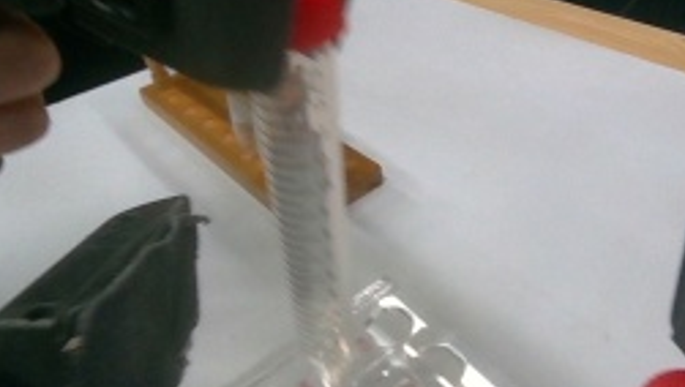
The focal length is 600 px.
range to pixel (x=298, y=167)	11.9 cm.
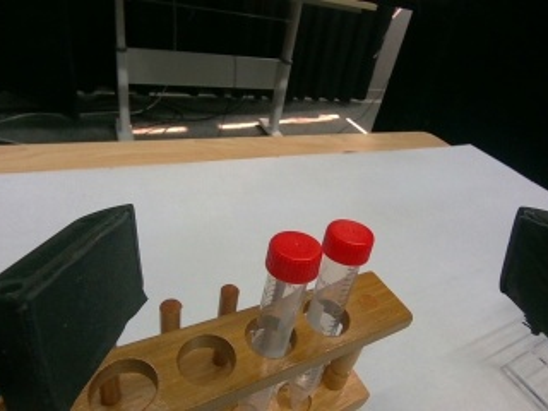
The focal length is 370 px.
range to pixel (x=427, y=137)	71.0 cm.
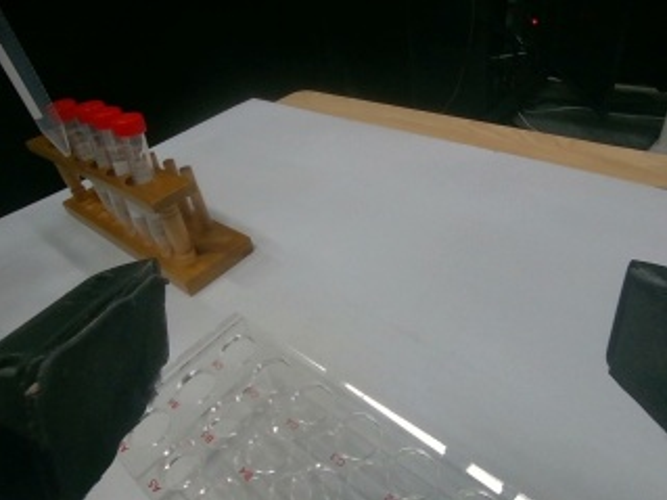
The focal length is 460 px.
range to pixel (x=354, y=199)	42.7 cm.
